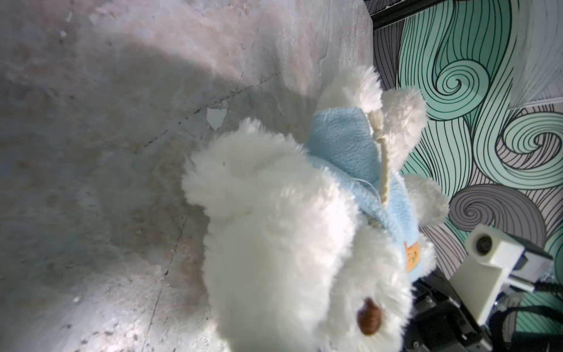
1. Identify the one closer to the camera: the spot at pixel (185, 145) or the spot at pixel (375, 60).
The spot at pixel (185, 145)
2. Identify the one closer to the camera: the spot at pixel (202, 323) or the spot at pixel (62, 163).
The spot at pixel (62, 163)
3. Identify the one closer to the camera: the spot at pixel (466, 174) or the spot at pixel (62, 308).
The spot at pixel (62, 308)
